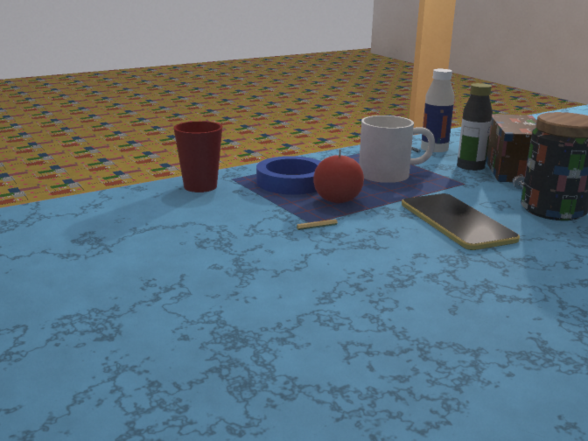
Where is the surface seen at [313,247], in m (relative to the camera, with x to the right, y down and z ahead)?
(0.023, 0.031, 0.747)

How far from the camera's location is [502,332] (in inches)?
23.12

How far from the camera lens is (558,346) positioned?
1.869 feet

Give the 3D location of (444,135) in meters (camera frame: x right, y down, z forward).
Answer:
(0.251, -0.143, 1.096)

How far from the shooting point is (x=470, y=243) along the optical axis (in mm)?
745

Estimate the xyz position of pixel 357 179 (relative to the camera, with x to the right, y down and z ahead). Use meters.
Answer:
(0.082, -0.053, 0.848)

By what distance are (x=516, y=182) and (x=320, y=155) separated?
31.3cm

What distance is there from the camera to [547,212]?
83.0cm

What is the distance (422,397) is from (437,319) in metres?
0.12

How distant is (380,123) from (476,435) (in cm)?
61.2

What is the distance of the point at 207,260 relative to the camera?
2.329ft

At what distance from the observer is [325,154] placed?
1.08 m

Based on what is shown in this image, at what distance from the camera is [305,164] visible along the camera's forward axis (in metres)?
0.97

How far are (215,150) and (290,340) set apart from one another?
39.3 cm

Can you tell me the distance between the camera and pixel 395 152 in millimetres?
940

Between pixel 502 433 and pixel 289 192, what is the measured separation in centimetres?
50.0

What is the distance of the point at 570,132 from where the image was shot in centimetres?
79.0

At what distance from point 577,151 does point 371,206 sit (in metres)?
0.26
